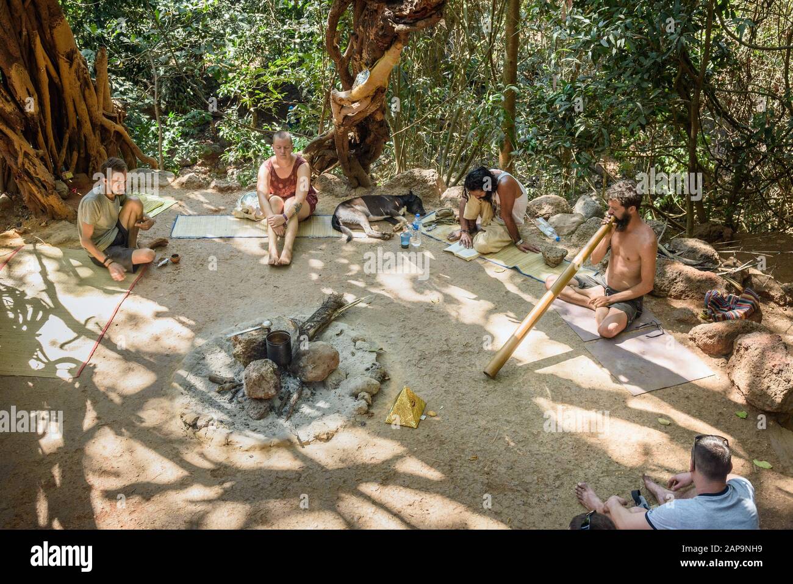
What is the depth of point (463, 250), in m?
5.852
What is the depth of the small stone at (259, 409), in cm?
376.4
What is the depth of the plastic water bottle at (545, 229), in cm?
621.5
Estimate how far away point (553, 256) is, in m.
5.473
